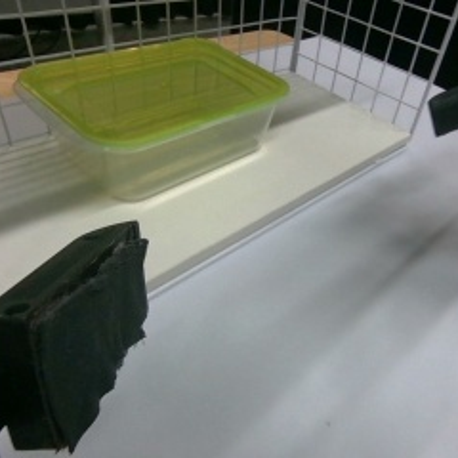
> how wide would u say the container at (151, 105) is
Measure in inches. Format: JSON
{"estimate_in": 5.7}
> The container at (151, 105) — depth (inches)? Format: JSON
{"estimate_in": 12.7}
